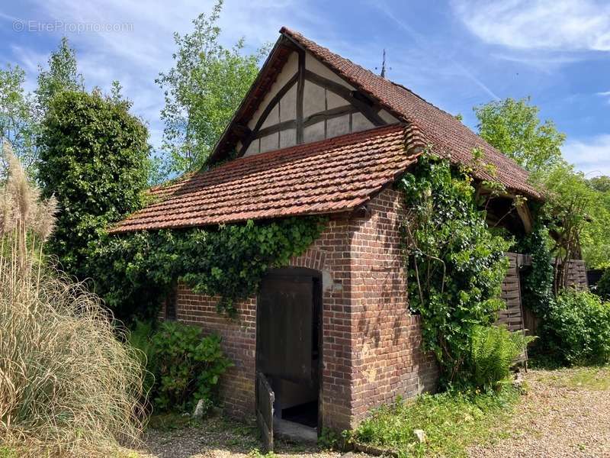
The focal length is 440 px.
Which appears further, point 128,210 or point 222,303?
point 128,210

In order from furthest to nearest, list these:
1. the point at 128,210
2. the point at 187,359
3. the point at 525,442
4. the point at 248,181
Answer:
the point at 128,210 → the point at 248,181 → the point at 187,359 → the point at 525,442

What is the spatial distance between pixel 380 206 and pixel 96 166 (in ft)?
22.2

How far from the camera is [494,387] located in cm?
726

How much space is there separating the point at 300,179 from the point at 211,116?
51.2 ft

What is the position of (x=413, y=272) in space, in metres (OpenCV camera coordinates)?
(1.68, 0.67, 6.75)

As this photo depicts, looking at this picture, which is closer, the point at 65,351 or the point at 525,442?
the point at 65,351

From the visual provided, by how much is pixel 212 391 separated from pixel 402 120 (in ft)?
18.6

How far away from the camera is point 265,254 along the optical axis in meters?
6.50

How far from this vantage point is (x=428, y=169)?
687cm

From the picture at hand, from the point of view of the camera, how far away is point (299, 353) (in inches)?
249

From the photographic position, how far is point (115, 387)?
4.79 metres

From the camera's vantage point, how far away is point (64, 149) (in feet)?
31.3

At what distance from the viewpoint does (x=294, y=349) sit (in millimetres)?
6383

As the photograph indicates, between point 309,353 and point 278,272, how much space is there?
129 cm

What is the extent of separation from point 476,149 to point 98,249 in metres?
7.70

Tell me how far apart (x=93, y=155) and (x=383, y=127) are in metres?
6.42

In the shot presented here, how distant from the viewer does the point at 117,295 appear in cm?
866

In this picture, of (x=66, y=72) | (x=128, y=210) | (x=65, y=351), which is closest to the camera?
(x=65, y=351)

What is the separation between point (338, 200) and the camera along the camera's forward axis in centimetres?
579

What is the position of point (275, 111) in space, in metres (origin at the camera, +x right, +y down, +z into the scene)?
(-0.69, -2.75, 10.21)

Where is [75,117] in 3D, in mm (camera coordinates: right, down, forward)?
(-5066, -2453, 9672)
